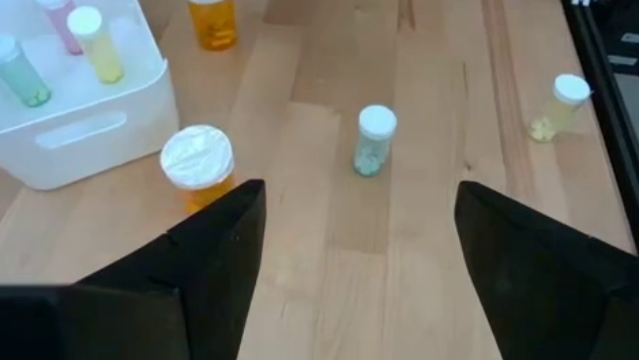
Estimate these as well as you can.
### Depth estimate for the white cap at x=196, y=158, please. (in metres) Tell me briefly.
The white cap at x=196, y=158 sits about 0.282 metres away.

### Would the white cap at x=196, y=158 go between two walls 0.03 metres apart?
No

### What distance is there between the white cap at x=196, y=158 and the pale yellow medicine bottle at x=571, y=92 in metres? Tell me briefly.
Straight line: 0.284 metres.

